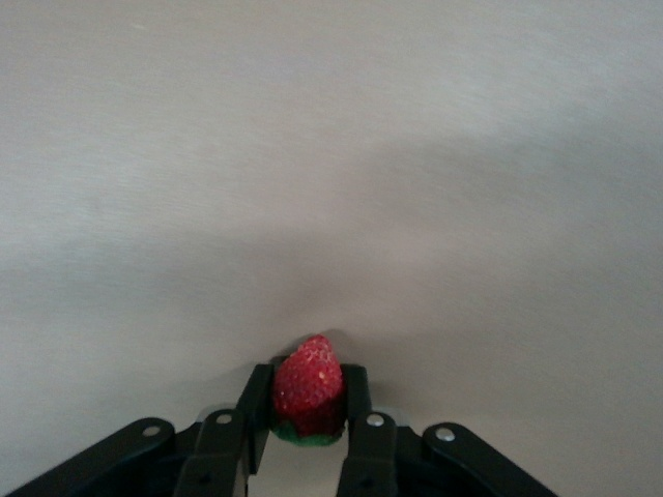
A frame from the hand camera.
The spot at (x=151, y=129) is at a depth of 0.15 m.
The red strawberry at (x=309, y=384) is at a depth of 0.14 m.
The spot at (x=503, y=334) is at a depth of 0.15 m.
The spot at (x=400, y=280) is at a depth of 0.15 m.
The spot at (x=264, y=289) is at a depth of 0.15 m.
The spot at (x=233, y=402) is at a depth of 0.16 m.
